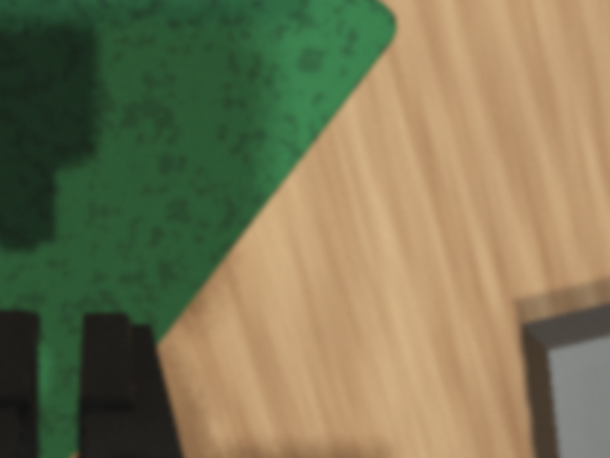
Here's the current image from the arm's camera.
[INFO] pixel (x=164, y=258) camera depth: 16.8 cm
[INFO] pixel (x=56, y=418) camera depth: 17.2 cm
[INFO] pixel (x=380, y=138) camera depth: 20.7 cm
